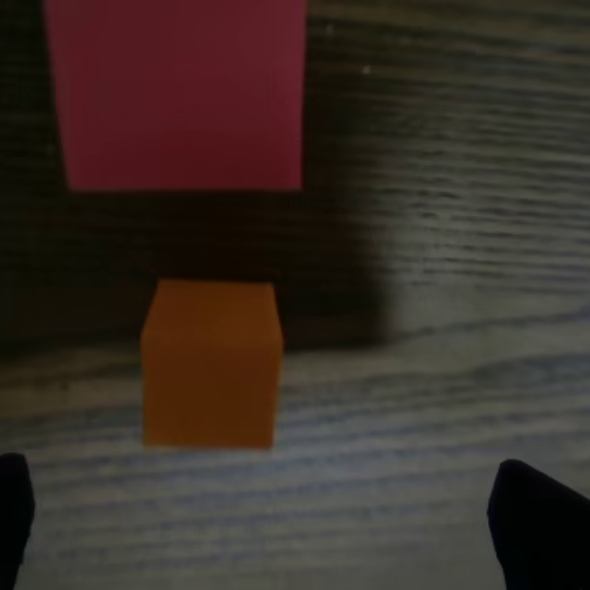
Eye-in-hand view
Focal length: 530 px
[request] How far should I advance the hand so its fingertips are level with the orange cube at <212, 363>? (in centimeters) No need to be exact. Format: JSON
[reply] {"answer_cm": 1}
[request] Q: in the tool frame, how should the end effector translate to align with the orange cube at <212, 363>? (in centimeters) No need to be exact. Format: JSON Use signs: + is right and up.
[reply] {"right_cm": -1, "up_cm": 2}
